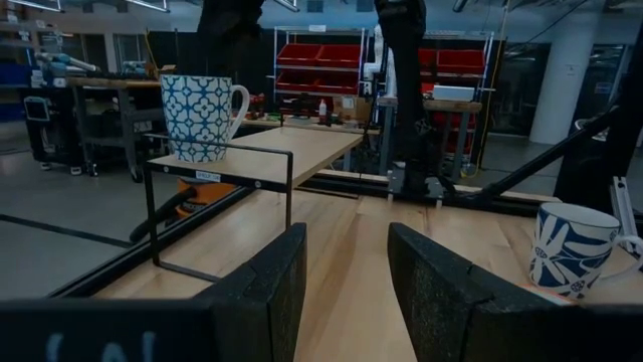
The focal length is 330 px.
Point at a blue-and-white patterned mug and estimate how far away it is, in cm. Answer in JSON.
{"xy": [197, 96], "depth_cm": 38.1}
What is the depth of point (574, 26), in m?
3.933
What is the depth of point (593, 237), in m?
0.384
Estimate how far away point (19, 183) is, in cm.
308.4
